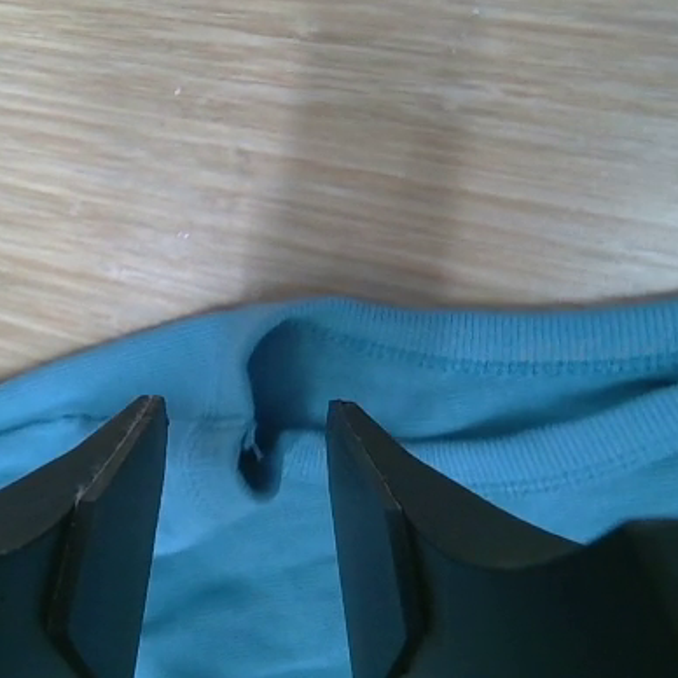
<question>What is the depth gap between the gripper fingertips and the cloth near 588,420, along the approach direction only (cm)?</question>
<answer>0.8 centimeters.</answer>
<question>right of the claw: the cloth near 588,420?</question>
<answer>Yes.</answer>
